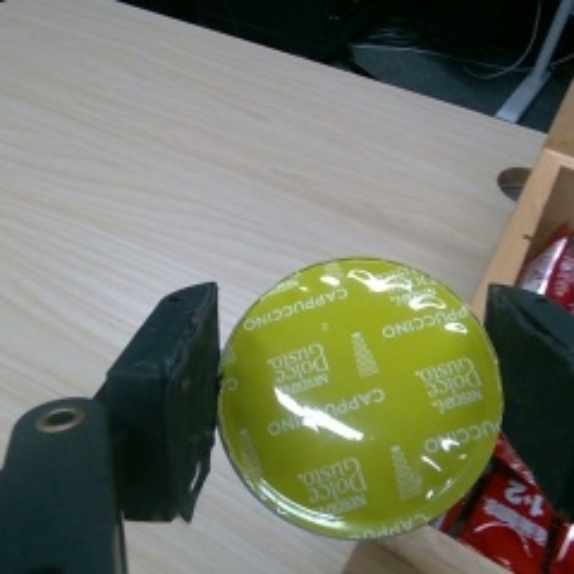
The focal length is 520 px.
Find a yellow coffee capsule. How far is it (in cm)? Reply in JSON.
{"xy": [359, 400], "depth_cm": 8.0}
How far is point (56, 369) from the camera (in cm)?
25.4
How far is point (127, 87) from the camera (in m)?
0.436
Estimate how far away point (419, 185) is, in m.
0.376
